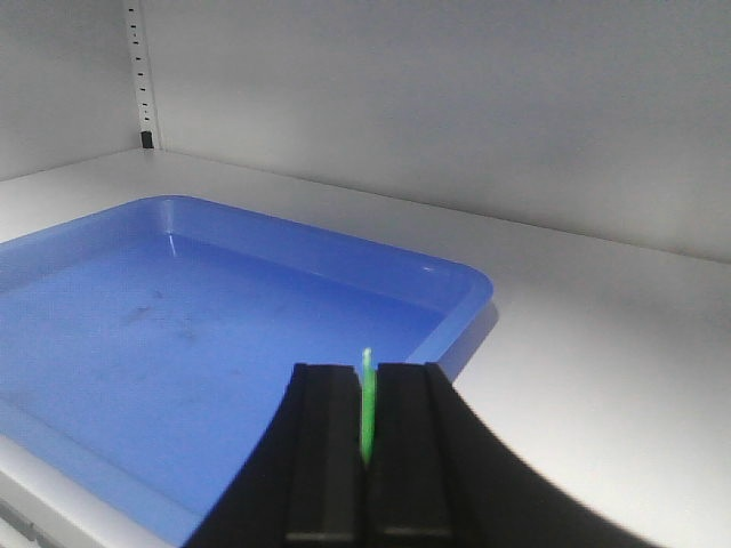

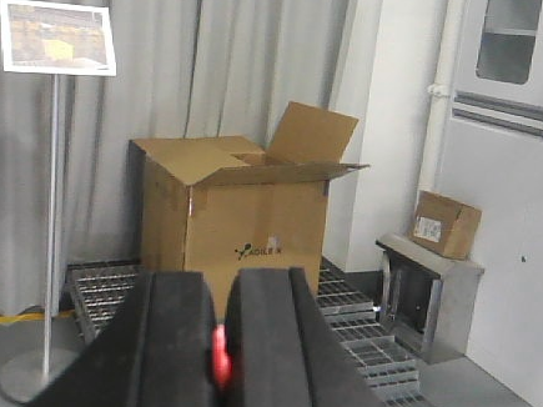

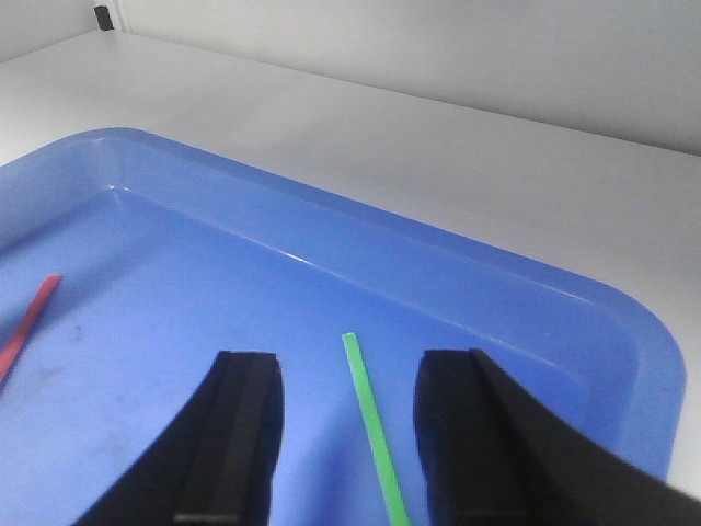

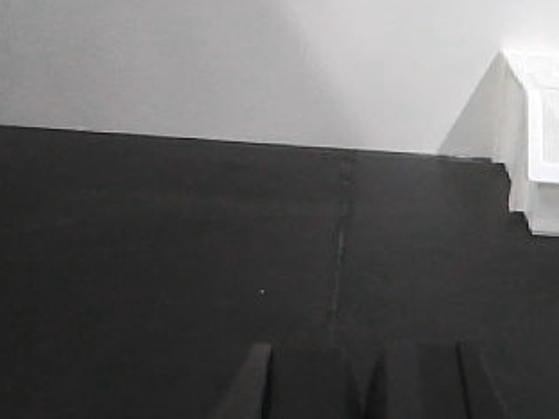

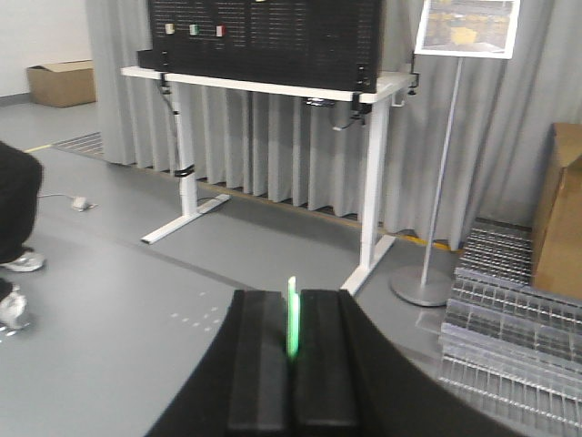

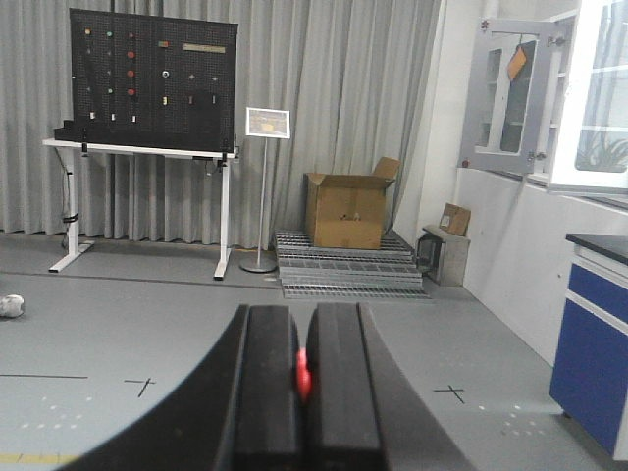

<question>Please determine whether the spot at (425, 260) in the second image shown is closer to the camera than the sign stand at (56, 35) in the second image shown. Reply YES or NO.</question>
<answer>NO</answer>
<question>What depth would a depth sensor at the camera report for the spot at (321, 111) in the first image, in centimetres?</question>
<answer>63.3 centimeters</answer>
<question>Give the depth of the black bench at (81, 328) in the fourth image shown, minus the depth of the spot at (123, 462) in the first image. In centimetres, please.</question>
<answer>29.8 centimeters</answer>
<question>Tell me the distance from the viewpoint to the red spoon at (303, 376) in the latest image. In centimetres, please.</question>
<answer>9.7 centimeters</answer>
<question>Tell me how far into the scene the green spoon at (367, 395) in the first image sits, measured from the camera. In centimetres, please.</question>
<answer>10.2 centimeters</answer>
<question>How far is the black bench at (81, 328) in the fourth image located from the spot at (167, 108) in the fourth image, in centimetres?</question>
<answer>41.0 centimeters</answer>
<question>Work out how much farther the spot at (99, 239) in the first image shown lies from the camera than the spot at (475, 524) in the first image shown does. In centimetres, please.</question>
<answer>38.8 centimeters</answer>
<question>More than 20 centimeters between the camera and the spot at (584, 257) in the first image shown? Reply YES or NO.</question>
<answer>YES</answer>
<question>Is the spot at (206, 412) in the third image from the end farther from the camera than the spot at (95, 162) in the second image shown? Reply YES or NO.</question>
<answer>NO</answer>
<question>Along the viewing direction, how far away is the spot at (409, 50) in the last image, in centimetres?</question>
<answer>367.6 centimeters</answer>
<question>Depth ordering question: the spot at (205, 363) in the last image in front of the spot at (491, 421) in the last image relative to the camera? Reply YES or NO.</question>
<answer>YES</answer>
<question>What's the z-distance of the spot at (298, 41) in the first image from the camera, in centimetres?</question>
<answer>61.6 centimeters</answer>
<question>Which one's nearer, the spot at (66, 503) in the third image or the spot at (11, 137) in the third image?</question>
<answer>The spot at (66, 503) in the third image</answer>
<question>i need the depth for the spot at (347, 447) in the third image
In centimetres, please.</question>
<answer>19.2 centimeters</answer>
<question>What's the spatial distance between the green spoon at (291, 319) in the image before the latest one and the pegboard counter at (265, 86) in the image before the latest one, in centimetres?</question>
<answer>158.2 centimeters</answer>
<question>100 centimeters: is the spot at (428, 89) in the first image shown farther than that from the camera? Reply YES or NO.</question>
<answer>NO</answer>
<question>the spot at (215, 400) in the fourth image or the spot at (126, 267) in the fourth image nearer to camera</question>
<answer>The spot at (215, 400) in the fourth image</answer>
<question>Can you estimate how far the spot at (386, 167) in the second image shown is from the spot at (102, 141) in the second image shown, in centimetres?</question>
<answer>117.9 centimeters</answer>
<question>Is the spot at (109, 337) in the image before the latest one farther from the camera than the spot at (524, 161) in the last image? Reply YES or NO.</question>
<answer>NO</answer>
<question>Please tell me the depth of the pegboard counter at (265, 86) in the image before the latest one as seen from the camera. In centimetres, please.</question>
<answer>161.6 centimeters</answer>
